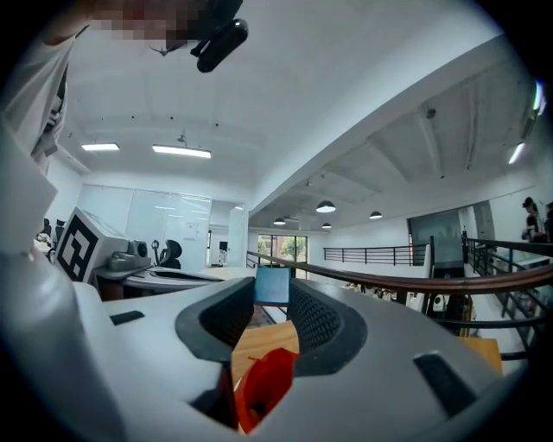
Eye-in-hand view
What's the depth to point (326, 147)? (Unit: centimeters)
approx. 117.0 centimeters

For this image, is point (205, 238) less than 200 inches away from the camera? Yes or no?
yes

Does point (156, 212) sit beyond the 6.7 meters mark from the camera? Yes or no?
no

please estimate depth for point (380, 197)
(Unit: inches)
approx. 200.1 inches

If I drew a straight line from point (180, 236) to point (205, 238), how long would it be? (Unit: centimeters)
approx. 65.8 centimeters

